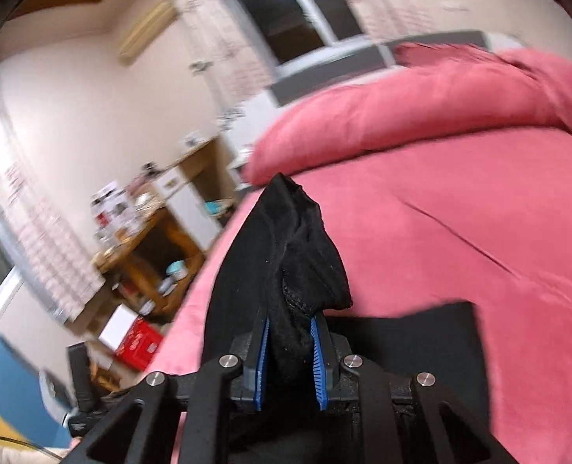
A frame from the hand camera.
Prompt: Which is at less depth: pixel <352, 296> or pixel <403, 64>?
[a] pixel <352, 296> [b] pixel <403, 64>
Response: a

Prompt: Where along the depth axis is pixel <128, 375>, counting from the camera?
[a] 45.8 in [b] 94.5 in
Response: a

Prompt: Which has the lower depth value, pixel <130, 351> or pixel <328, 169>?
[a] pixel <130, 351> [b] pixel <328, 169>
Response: b

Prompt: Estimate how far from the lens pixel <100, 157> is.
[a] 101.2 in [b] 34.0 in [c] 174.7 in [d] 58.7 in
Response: d

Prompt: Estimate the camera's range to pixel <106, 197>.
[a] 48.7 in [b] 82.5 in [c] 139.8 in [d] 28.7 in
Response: a

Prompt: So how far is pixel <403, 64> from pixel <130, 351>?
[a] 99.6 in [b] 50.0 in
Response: a

